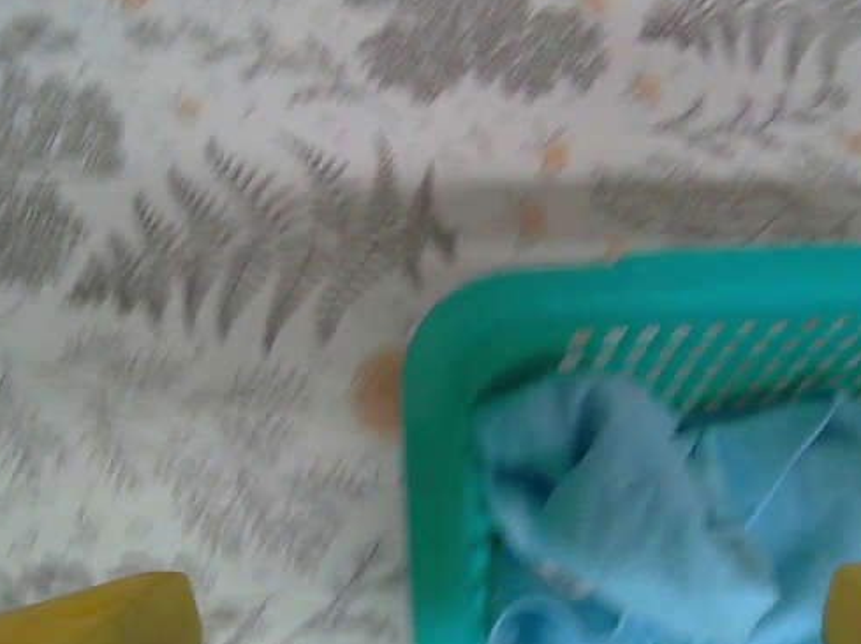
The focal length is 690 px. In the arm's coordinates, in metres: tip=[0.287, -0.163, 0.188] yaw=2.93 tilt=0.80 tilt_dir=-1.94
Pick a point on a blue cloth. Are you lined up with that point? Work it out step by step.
Blue cloth: at (692, 544)
Where the gripper would land if lowered straight down: (460, 592)
Error right in the picture ≈ 0.056 m
Error up in the picture ≈ 0.011 m
Picture right, in the arm's axes = (cos(yaw), sin(yaw)) = (cos(2.93), sin(2.93)) = (-0.978, 0.210)
Picture up, in the arm's axes = (-sin(yaw), cos(yaw)) = (-0.210, -0.978)
Move = error right · picture right + error up · picture up = 0.056 · (-0.978, 0.210) + 0.011 · (-0.210, -0.978) = (-0.057, 0.001) m
New position = tip + move = (0.287, -0.163) + (-0.057, 0.001) = (0.230, -0.162) m
Distance to move = √((-0.057)² + 0.001²) = 0.057 m
Lined up (within 0.02 m)? 0.057 ≥ 0.02, so no
